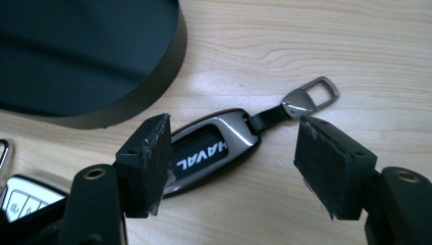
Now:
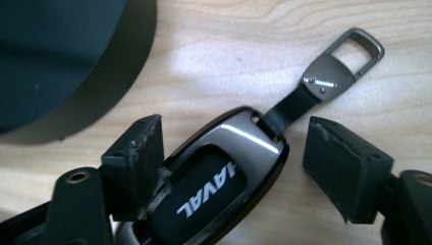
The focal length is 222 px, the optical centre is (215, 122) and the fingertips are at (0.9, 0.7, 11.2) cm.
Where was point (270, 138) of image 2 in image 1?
[251, 132]
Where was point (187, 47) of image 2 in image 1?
[205, 73]
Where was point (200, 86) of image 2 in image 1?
[212, 100]
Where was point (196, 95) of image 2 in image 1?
[208, 106]
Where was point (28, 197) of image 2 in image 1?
[74, 166]
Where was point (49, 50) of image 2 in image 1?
[105, 62]
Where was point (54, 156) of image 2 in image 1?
[98, 139]
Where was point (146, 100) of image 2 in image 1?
[172, 106]
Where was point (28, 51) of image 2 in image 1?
[89, 61]
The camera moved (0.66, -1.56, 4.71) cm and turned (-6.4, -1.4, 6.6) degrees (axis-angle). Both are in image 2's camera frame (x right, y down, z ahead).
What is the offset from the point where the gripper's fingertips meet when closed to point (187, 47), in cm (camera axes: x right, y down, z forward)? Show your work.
Match in image 1: (205, 73)
Lens distortion: small
Corrected for the turn = (205, 73) rotated by (6.4, 1.4, -6.6) degrees = (203, 48)
Disparity in x = 203 - 187 = 16 px
Pixels from centre = 203 - 215 = -12 px
Depth = (focal length · move right - pixels from centre · move ahead) / disparity = (222 · 0.66 - (-12) · 4.71) / 16 = (146.52 - (-56.52)) / 16 = 203.04 / 16 = 12.7 cm
Right of the camera = (x - centre x) · depth / focal length = (187 - 215) · 12.7 / 222 = -1.6 cm
Down from the camera = (y - centre y) · depth / focal length = (47 - 122) · 12.7 / 222 = -4.3 cm
Offset = (right, down, depth) - fingertips = (-1.6, -4.3, 12.7) - (0.9, 0.7, 11.2) = (-2.5, -5.0, 1.5) cm
Between the fingers? no
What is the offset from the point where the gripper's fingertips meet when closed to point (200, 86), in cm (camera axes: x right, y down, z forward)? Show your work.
Match in image 1: (212, 100)
Lens distortion: small, but the parallax is too slight for a reliable depth
Depth ≈ 12.0 cm
Right of the camera = (x - centre x) · depth / focal length = (200 - 215) · 12.0 / 222 = -0.8 cm
Down from the camera = (y - centre y) · depth / focal length = (86 - 122) · 12.0 / 222 = -1.9 cm
Offset = (right, down, depth) - fingertips = (-0.8, -1.9, 12.0) - (0.9, 0.7, 11.2) = (-1.7, -2.6, 0.8) cm
Between the fingers? no
